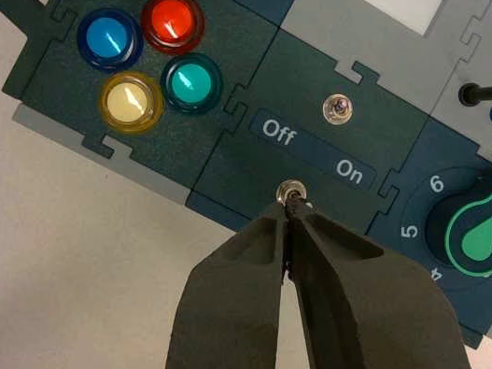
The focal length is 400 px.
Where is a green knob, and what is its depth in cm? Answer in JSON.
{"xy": [483, 232], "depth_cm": 21.0}
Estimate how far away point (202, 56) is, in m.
0.21
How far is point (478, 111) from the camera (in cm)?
22.7
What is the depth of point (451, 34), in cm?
22.3
